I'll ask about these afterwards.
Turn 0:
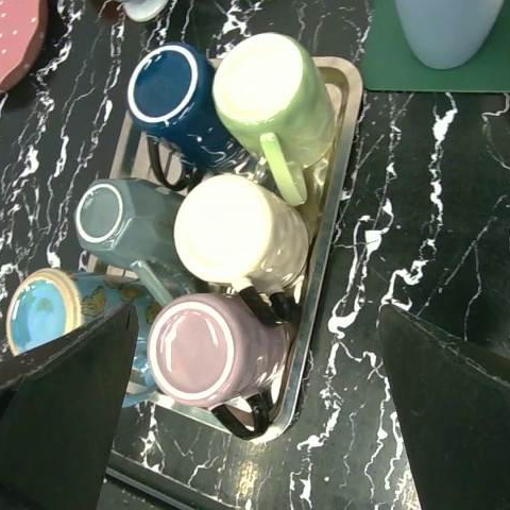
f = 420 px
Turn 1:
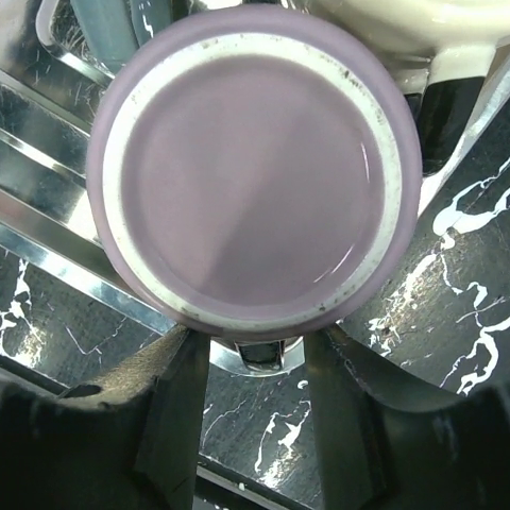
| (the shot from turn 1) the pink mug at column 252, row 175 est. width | 0.078m |
